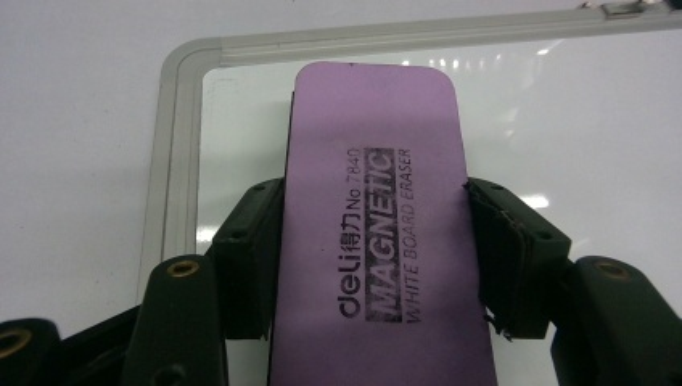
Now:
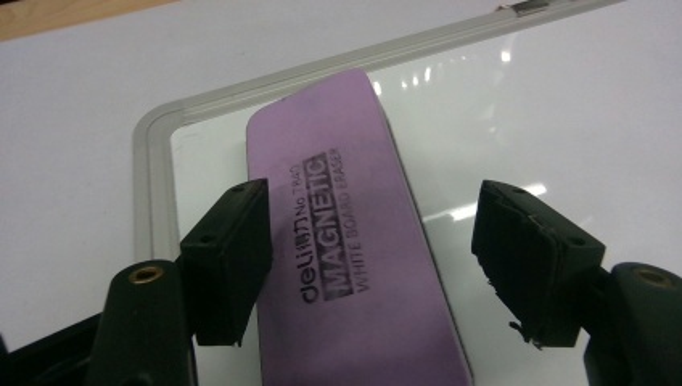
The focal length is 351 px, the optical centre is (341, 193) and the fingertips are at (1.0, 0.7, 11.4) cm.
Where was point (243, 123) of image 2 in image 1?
[288, 78]
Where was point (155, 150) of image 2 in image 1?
[184, 88]
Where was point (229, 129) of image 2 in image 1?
[269, 81]
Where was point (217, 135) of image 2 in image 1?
[255, 86]
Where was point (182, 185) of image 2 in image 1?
[209, 133]
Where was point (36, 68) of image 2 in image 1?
out of view
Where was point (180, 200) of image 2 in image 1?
[205, 149]
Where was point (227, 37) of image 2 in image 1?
out of view
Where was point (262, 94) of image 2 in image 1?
[311, 49]
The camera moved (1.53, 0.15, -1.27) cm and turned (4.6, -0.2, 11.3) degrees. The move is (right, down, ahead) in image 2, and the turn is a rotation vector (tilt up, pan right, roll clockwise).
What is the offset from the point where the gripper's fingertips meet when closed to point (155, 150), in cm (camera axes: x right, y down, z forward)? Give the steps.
Same point in image 1: (184, 88)
Lens distortion: small
Without the rotation = (184, 88) rotated by (-4.6, 0.2, -11.3) degrees = (174, 150)
Parallax in x = 174 - 155 = 19 px
Pixels from centre = 174 - 341 = -167 px
Depth = (focal length · move right - pixels from centre · move ahead) / parallax = (351 · 1.53 - (-167) · (-1.27)) / 19 = (537.03 - 212.09) / 19 = 324.94 / 19 = 17.1 cm
Right of the camera = (x - centre x) · depth / focal length = (155 - 341) · 17.1 / 351 = -9.1 cm
Down from the camera = (y - centre y) · depth / focal length = (150 - 193) · 17.1 / 351 = -2.1 cm
Offset = (right, down, depth) - fingertips = (-9.1, -2.1, 17.1) - (1.0, 0.7, 11.4) = (-10.1, -2.8, 5.7) cm
Would closing now pinch that exact spot? no
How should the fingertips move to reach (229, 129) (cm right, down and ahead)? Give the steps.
Same point in image 1: (269, 81)
Lens distortion: small
Without the rotation = (269, 81) rotated by (-4.6, 0.2, -11.3) degrees = (254, 127)
Parallax in x = 254 - 229 = 25 px
Pixels from centre = 254 - 341 = -87 px
Depth = (focal length · move right - pixels from centre · move ahead) / parallax = (351 · 1.53 - (-87) · (-1.27)) / 25 = (537.03 - 110.49) / 25 = 426.54 / 25 = 17.1 cm
Right of the camera = (x - centre x) · depth / focal length = (229 - 341) · 17.1 / 351 = -5.5 cm
Down from the camera = (y - centre y) · depth / focal length = (129 - 193) · 17.1 / 351 = -3.1 cm
Offset = (right, down, depth) - fingertips = (-5.5, -3.1, 17.1) - (1.0, 0.7, 11.4) = (-6.5, -3.8, 5.7) cm
Would closing now pinch that exact spot? no
